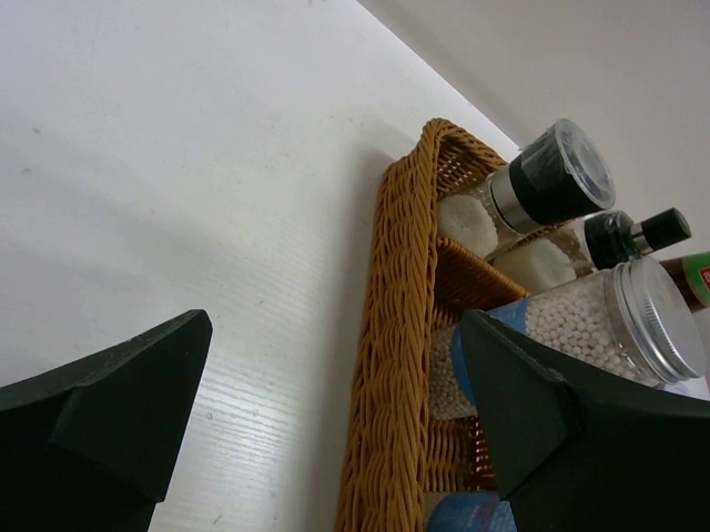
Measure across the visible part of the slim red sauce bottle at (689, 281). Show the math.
True span ~ 4.2 cm
Edges: (685, 256), (695, 310)
Span in pixels = sqrt((695 - 685)**2 + (310 - 256)**2) = 55 px
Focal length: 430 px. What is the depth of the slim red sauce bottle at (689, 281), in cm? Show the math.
Depth = focal length * true span / span in pixels = 430 * 4.2 / 55 = 32.8 cm
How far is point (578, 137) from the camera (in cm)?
26.3
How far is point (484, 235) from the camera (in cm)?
30.2
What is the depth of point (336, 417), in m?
0.251
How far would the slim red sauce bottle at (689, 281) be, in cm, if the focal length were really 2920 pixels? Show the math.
Depth = focal length * true span / span in pixels = 2920 * 4.2 / 55 = 223.0 cm
